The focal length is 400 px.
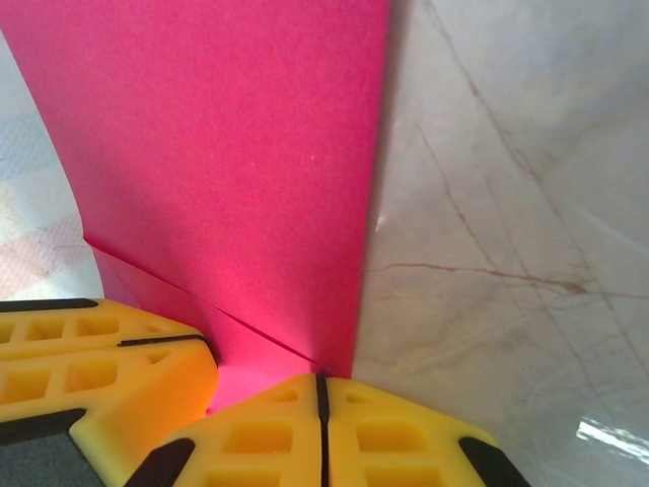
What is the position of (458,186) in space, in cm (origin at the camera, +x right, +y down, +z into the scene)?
(1.9, -0.8, 5.4)

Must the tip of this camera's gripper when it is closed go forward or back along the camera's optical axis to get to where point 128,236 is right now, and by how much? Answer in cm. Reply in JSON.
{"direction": "forward", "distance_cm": 1.8}

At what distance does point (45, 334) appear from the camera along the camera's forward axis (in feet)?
0.351

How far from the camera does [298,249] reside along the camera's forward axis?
0.246 ft

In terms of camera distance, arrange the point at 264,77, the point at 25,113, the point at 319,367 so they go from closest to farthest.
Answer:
the point at 264,77, the point at 319,367, the point at 25,113

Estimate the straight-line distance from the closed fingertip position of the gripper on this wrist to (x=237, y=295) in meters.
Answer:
0.031

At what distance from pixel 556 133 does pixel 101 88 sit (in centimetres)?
8.7

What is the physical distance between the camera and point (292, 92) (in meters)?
0.060

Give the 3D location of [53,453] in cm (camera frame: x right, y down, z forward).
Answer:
(-5.0, 3.9, 7.5)

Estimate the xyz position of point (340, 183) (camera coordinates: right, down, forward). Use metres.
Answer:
(0.003, -0.010, 0.063)

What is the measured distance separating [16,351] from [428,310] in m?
0.094

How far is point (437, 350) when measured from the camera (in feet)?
0.228

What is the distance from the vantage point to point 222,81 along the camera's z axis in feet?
0.217

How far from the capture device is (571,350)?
2.20 inches

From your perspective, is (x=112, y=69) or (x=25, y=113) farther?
(x=25, y=113)

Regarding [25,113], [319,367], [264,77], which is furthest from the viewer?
[25,113]

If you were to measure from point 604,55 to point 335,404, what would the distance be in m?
0.065

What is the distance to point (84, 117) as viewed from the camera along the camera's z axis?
0.094 m

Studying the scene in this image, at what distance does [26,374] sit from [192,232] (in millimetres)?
47

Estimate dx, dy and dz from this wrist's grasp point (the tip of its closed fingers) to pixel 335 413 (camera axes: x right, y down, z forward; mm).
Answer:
(1, -5, -22)

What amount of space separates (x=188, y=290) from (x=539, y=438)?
0.279 feet

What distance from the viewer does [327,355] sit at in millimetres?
86

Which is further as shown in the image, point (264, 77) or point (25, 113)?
point (25, 113)

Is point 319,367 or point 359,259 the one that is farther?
point 319,367

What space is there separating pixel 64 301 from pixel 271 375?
0.066 m

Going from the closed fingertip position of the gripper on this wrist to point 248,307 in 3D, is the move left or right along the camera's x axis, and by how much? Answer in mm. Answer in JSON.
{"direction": "left", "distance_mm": 18}

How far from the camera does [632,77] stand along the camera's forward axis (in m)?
0.039
